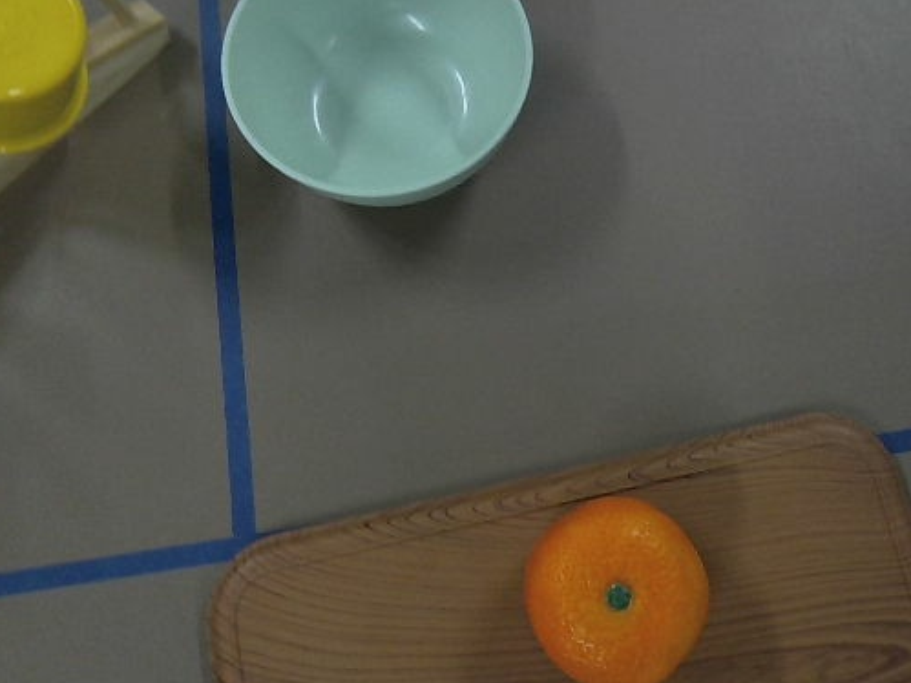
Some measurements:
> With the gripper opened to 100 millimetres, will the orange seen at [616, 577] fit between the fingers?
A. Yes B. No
A
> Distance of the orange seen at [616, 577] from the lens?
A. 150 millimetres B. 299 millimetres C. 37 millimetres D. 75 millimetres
B
